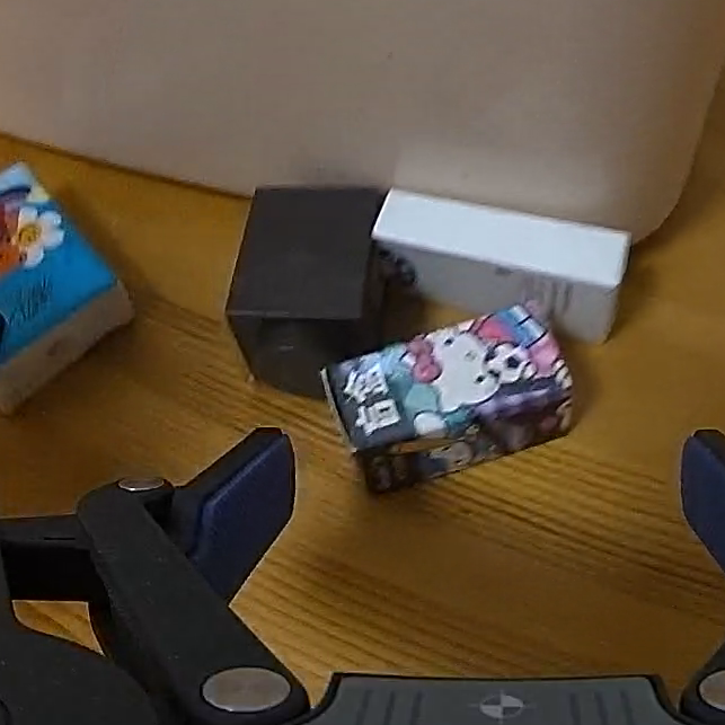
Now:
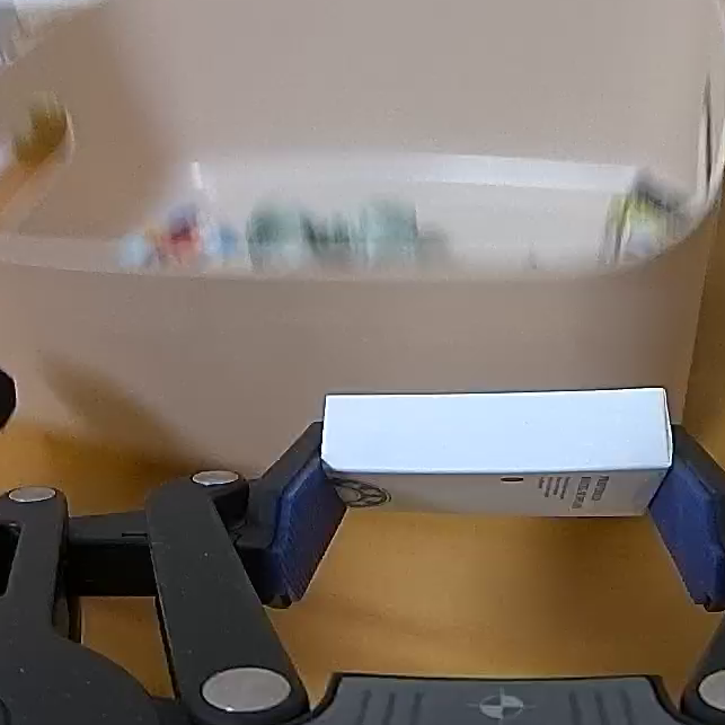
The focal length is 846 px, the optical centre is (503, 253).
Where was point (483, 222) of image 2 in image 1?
out of view
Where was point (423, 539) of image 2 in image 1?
hidden
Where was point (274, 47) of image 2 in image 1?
out of view
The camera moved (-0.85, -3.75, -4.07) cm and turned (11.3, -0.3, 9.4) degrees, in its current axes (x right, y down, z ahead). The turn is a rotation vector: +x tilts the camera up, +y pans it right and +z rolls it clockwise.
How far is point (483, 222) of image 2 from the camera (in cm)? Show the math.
Same point in image 1: out of view, so can't triangulate
Estimated depth ≈ 37.9 cm
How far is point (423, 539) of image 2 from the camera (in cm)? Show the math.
Same point in image 1: hidden, so can't triangulate
Estimated depth ≈ 26.4 cm
